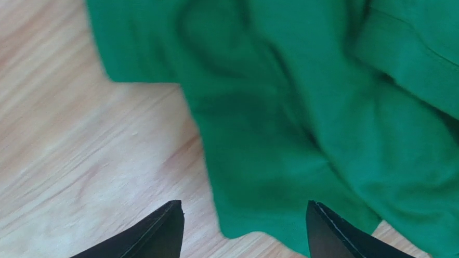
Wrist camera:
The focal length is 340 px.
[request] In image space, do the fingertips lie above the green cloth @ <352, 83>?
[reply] No.
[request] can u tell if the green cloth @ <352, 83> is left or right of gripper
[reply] Right.
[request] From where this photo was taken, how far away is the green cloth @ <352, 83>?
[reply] 15.4 centimetres.
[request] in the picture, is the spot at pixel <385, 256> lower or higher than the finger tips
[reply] Lower.
